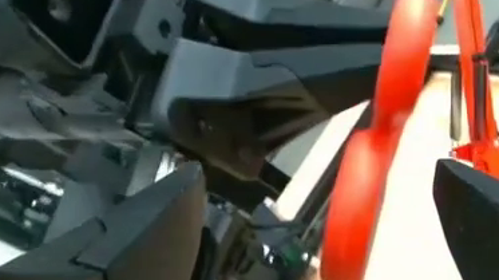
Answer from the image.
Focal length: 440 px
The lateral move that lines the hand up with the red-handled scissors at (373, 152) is 0.5in right.
